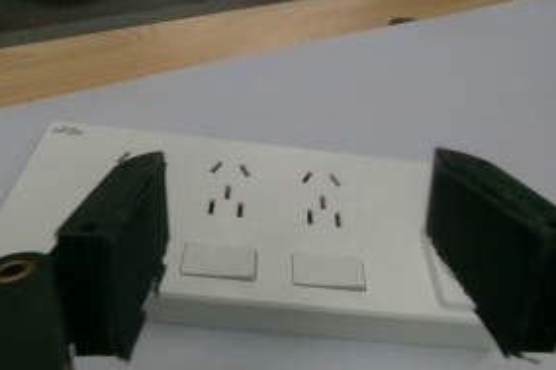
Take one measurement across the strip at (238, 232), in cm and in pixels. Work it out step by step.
Real span ≈ 8.8 cm
Edge pixels: (228, 328), (248, 143)
Span in pixels = sqrt((248 - 228)^2 + (328 - 143)^2) = 186 px
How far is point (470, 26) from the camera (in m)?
0.389
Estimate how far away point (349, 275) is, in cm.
17.2
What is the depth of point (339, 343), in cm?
17.8
